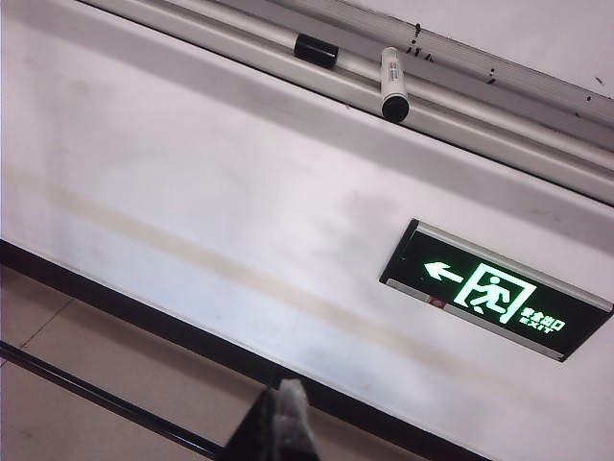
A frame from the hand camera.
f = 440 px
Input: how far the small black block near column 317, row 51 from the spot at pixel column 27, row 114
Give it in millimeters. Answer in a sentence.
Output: They're about 858 millimetres apart.
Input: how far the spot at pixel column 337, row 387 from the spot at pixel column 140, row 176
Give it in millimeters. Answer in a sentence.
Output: They're about 705 millimetres apart.
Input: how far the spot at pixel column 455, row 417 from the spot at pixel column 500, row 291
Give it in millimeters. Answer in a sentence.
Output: They're about 422 millimetres apart.
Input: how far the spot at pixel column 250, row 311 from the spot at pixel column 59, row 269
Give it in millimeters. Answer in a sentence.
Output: They're about 583 millimetres apart.
